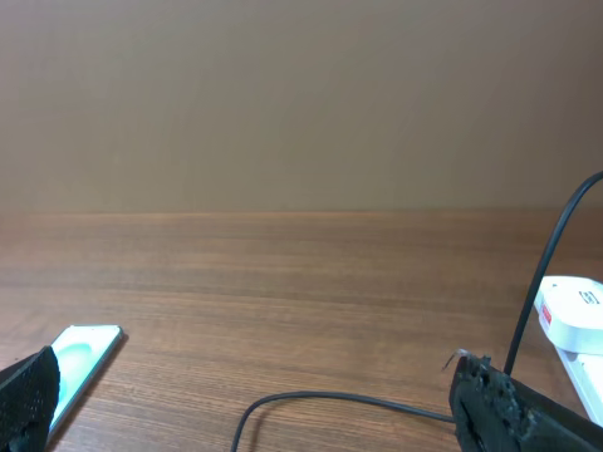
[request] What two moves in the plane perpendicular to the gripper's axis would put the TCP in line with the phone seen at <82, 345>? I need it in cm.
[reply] left by 17.1 centimetres, down by 20.0 centimetres
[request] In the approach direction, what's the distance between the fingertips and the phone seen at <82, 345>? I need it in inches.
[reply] approximately 9.4 inches
